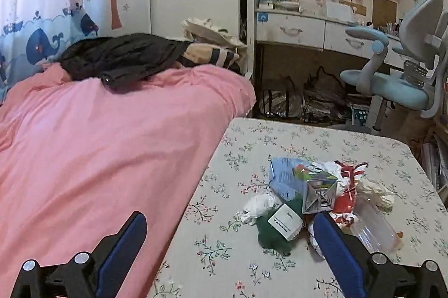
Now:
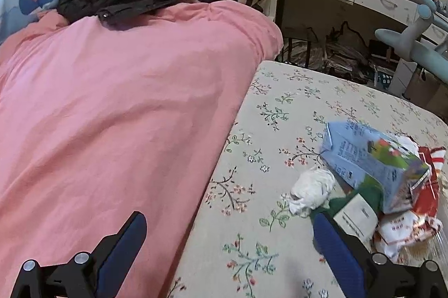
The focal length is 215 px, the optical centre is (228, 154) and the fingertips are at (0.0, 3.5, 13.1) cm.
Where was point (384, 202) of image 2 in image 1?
[303, 207]
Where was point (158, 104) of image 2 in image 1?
[152, 155]
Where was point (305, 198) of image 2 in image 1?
[250, 212]
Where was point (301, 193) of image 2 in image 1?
[249, 208]
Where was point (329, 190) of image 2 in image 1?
[270, 206]
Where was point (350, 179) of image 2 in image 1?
[287, 197]
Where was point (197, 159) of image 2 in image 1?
[179, 190]
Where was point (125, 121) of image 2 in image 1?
[129, 165]
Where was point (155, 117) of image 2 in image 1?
[150, 164]
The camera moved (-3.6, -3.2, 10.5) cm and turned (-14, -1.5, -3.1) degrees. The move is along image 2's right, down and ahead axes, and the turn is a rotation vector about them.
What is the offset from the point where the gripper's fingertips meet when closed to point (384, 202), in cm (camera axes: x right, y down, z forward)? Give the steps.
Same point in image 1: (303, 207)
Lens distortion: too large to triangulate
Depth by eye ≈ 13.8 cm
Right of the camera ≈ 12.7 cm
Down from the camera ≈ 3.9 cm
Offset = (right, down, depth) - fingertips = (12.7, 3.9, 13.8) - (0.0, 3.5, 13.1) = (12.7, 0.4, 0.7) cm
Between the fingers? no
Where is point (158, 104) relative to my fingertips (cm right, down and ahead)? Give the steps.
Same point in image 1: (152, 155)
Lens distortion: small
Corrected for the turn = (152, 155) rotated by (14, 1.5, 3.1) degrees = (158, 98)
Disparity in y = 98 - 104 = -6 px, too small to triangulate
Depth by eye ≈ 21.4 cm
Right of the camera ≈ -7.4 cm
Down from the camera ≈ -5.3 cm
Offset = (right, down, depth) - fingertips = (-7.4, -5.3, 21.4) - (0.0, 3.5, 13.1) = (-7.4, -8.8, 8.3) cm
Between the fingers? no
